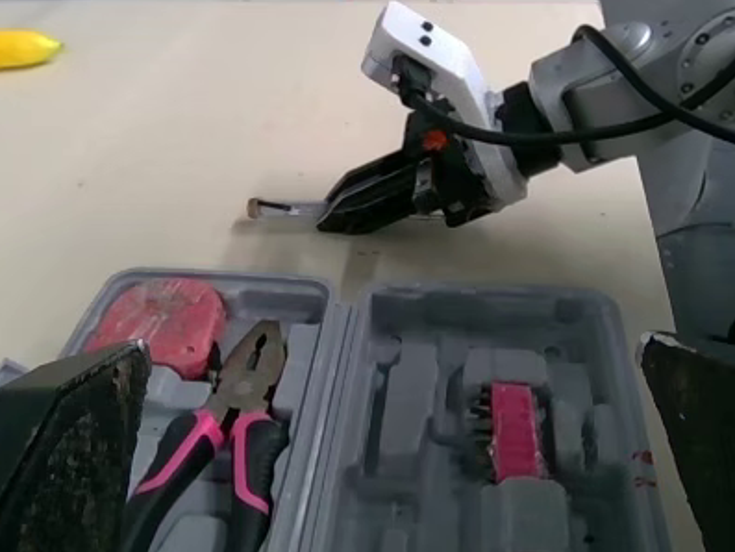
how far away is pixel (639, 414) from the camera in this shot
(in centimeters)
28.0 cm
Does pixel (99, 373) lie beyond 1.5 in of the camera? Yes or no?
yes
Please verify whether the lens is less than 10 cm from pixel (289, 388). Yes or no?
no
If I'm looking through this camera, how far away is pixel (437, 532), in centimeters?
24.8 cm
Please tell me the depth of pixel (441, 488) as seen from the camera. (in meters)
0.261 m
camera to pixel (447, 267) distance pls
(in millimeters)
381 mm
